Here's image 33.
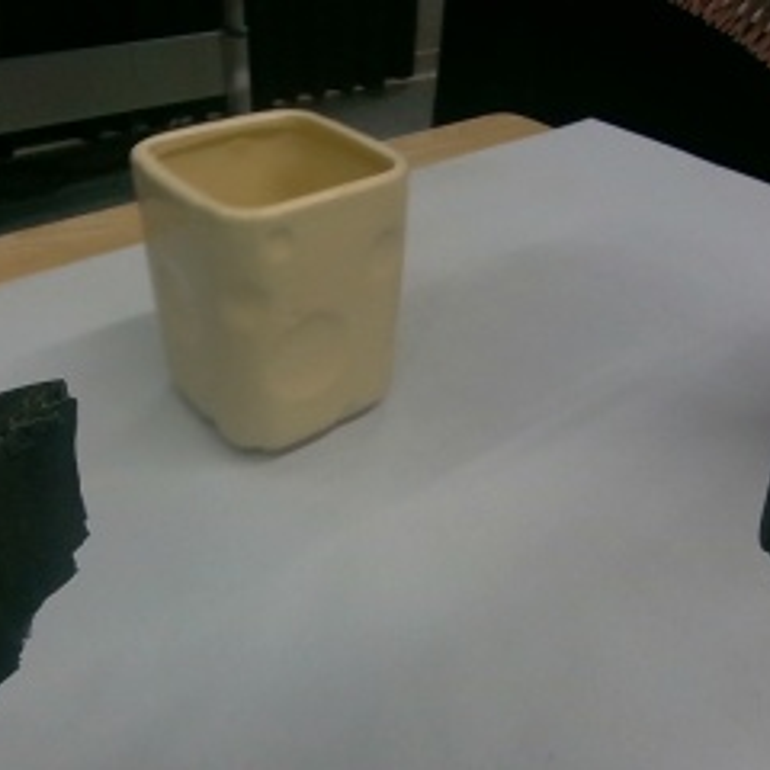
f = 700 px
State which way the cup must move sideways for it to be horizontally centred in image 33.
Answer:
right
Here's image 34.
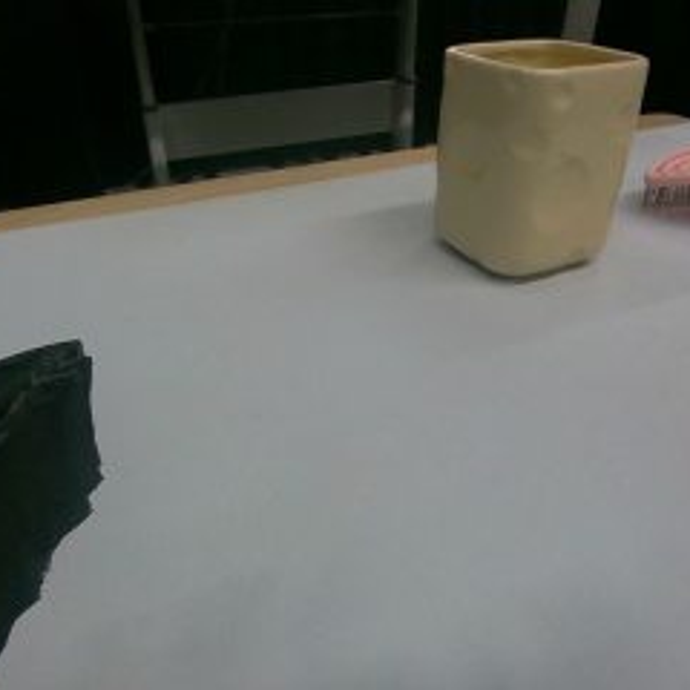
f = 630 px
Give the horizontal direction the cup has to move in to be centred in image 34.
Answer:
left
